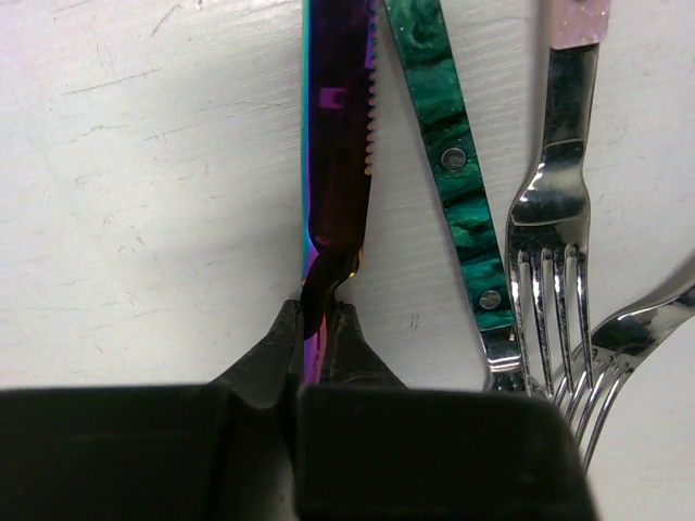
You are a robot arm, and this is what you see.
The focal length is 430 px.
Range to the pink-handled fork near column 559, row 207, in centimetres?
12.4 centimetres

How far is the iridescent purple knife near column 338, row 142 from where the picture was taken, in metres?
0.110 metres

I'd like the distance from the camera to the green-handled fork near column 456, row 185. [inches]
4.7 inches

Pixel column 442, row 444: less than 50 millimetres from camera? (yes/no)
yes

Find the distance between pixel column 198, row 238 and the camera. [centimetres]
13.8 centimetres

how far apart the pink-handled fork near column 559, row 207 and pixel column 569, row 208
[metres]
0.003 metres

